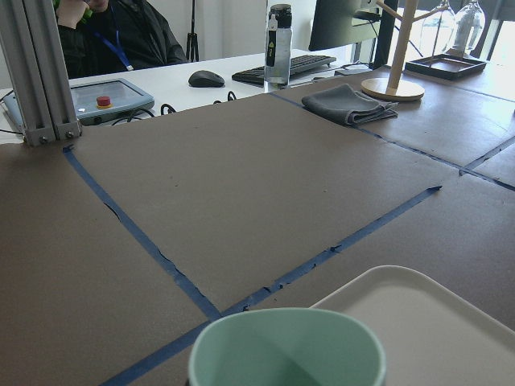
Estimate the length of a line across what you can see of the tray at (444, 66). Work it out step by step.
True size ~ 17.2 cm
Edge pixels: (413, 61), (478, 72)
Size in pixels = sqrt((478 - 413)**2 + (72 - 61)**2) = 66 px
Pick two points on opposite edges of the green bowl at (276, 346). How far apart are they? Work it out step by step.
True size ~ 7.6 cm
Edge pixels: (193, 346), (381, 346)
Size in pixels = 381 - 193 = 188 px
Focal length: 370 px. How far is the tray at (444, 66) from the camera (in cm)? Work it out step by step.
Distance from the camera = focal length * true size / size in pixels = 370 * 17.2 / 66 = 96.4 cm
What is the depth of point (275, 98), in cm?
72.6
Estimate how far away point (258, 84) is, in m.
1.161
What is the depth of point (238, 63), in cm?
140.0
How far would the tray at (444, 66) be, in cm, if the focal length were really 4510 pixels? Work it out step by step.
Distance from the camera = focal length * true size / size in pixels = 4510 * 17.2 / 66 = 1175.3 cm
